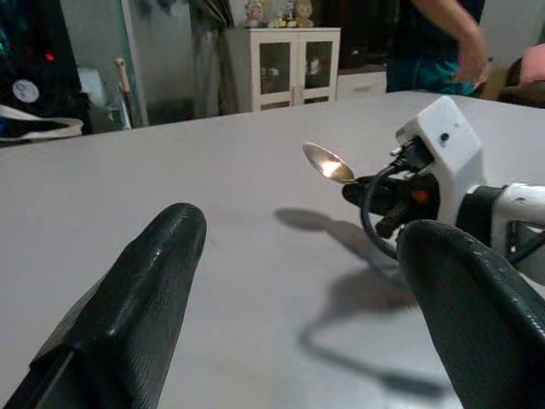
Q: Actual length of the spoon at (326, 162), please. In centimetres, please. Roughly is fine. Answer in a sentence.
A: From one end to the other, the spoon at (326, 162) is roughly 6 cm.
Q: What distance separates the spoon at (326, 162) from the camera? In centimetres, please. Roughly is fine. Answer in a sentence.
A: The distance between the lens and the spoon at (326, 162) is 35 cm.
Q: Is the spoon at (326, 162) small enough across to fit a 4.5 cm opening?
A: Yes
